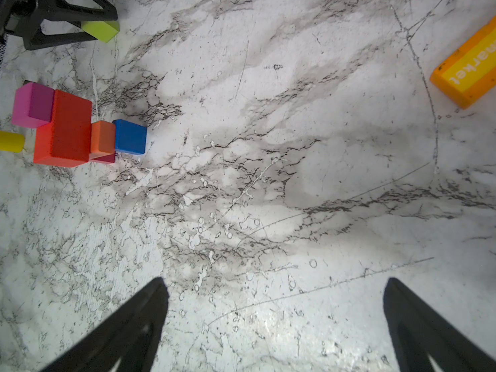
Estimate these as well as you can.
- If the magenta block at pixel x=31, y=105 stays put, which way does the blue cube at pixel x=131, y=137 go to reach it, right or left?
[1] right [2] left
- [2]
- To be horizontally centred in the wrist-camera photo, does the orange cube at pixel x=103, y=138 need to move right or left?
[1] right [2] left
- [1]
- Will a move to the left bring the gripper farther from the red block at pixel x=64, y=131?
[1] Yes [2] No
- [2]
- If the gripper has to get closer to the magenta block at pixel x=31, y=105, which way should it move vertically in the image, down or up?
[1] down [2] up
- [2]
